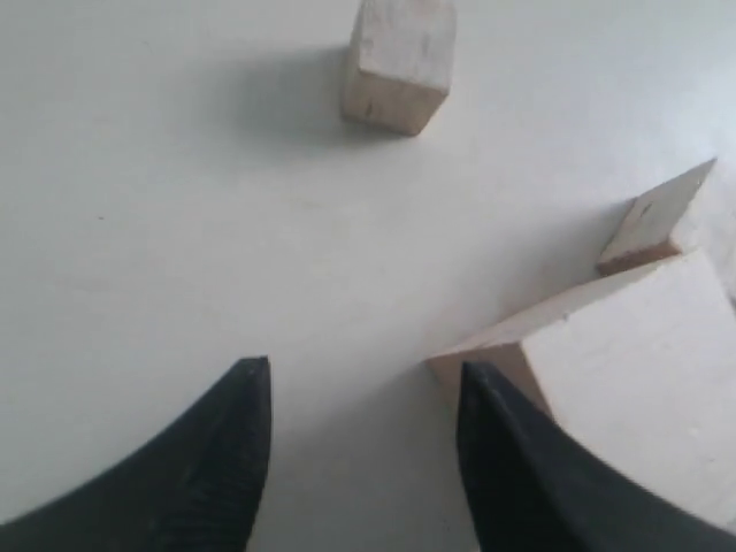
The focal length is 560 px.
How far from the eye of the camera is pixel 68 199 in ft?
0.728

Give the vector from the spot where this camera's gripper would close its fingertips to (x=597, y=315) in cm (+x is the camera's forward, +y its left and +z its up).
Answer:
(5.8, -7.0, 1.1)

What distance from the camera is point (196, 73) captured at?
24.5cm

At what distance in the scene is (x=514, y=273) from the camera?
264 mm

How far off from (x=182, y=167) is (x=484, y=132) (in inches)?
5.57

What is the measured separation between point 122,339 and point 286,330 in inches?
2.44

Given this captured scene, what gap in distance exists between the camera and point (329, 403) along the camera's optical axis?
0.755 ft

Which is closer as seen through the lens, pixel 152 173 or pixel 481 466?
pixel 481 466

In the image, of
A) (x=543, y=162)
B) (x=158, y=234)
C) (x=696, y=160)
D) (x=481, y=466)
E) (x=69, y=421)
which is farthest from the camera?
(x=696, y=160)

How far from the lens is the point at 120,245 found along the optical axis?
8.79 inches

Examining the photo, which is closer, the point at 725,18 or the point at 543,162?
the point at 543,162

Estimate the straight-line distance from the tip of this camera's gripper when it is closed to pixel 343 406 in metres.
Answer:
0.117

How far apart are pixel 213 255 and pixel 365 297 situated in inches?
2.58

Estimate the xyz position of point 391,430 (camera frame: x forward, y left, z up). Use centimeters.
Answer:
(23.4, -1.1, -7.4)

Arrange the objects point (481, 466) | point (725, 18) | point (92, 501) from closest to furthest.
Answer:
point (92, 501) < point (481, 466) < point (725, 18)

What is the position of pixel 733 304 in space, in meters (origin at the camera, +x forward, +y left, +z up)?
(0.230, -0.148, -0.022)

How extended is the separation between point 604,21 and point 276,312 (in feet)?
0.771

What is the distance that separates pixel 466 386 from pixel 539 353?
64 mm

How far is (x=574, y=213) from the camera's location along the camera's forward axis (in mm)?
279

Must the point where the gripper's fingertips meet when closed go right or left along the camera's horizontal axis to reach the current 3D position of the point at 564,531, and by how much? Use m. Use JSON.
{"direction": "right", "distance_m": 0.021}

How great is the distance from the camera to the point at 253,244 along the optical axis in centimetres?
23.6

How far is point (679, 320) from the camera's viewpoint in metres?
0.185

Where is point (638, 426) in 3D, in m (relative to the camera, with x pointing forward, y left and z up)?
(0.174, -0.083, -0.053)

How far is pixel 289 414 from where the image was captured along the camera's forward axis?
22.5 cm

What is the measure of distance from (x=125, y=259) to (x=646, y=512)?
0.202 m

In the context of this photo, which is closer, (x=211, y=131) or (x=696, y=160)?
(x=211, y=131)

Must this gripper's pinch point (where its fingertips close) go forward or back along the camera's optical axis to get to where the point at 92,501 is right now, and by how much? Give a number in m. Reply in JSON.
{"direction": "back", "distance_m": 0.053}
